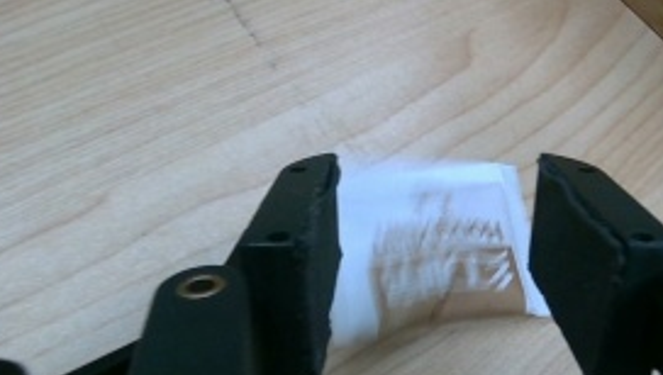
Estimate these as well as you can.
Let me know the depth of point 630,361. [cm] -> 6.7 cm
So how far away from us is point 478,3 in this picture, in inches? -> 7.9 in
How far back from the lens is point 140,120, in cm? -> 16.9 cm
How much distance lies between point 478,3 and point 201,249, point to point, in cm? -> 13.6 cm
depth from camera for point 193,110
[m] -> 0.172 m
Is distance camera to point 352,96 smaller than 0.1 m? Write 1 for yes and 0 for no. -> 0
